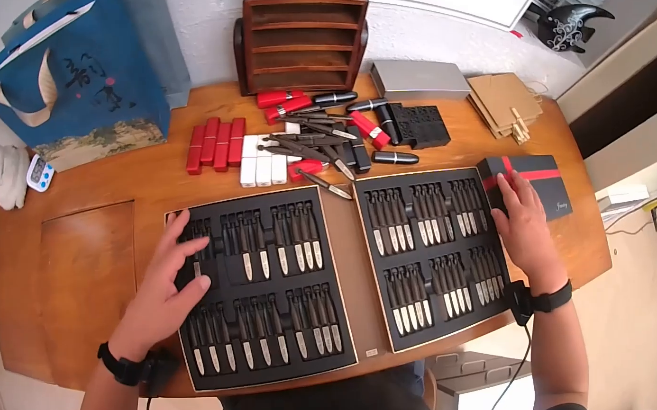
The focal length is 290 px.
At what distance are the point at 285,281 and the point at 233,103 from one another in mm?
301

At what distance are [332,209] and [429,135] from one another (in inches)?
8.26

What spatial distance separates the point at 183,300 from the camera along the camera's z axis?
0.29m

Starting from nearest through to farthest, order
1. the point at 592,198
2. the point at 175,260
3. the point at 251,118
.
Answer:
the point at 175,260 < the point at 251,118 < the point at 592,198

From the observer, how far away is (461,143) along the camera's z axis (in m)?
0.48

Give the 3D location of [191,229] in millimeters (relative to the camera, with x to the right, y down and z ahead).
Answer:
(-189, 31, 368)

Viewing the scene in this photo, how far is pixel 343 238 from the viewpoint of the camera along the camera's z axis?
1.286ft

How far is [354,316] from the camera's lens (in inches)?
14.11

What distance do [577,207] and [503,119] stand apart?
0.29 meters

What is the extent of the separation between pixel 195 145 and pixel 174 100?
0.11m

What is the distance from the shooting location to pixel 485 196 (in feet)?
1.43

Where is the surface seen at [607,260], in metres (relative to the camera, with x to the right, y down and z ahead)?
(0.693, 0.128, 0.470)

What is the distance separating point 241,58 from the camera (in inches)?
14.51

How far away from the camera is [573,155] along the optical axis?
55.1 centimetres

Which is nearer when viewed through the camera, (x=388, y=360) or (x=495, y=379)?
(x=388, y=360)

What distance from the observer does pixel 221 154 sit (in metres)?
0.40

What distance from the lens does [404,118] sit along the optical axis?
0.46m

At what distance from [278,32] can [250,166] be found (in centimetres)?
19.2

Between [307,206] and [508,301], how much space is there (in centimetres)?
34.0

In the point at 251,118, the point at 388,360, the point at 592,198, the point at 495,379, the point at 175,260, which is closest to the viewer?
the point at 175,260

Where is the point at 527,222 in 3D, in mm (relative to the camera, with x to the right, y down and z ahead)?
(280, 22, 342)

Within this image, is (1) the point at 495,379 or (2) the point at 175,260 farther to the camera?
(1) the point at 495,379
